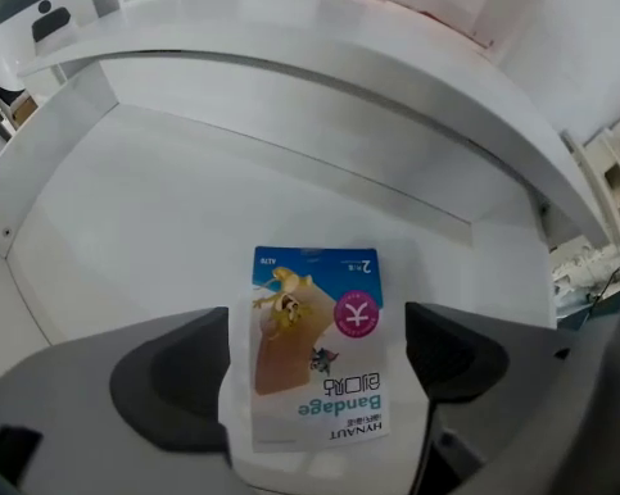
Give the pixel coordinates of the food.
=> no food in this image
So how far away from us is point (448, 244) in this picture?
=> 17.2 cm
Camera distance of point (336, 349)?
=> 11.8 cm
